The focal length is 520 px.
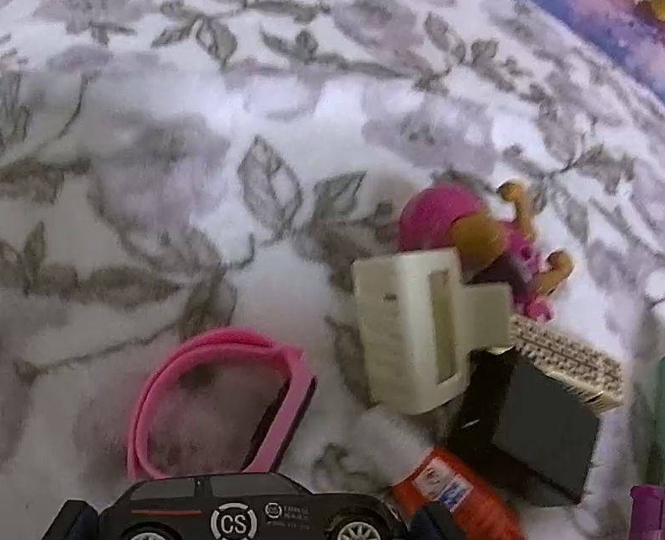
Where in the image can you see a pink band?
[207, 398]

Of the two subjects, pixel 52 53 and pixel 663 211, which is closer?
pixel 52 53

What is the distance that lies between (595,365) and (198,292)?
0.17 m

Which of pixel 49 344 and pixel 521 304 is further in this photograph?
pixel 521 304

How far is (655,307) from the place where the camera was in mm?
252

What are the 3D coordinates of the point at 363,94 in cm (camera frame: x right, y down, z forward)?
(1.7, -8.6, 24.4)

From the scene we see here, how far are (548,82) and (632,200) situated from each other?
9.8 centimetres

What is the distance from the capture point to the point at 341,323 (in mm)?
195

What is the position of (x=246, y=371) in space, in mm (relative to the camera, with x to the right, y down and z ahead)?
(-30, 35, 176)

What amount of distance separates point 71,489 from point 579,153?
0.30 metres

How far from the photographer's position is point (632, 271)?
257 millimetres

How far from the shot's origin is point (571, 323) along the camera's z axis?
228 mm

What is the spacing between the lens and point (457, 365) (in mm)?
178

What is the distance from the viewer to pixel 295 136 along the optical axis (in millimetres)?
235

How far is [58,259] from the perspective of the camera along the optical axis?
0.581 feet

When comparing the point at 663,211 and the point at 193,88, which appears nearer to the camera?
the point at 193,88

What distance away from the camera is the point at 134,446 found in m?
0.14

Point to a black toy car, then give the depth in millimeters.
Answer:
[245,537], 93 millimeters

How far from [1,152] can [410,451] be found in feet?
0.68
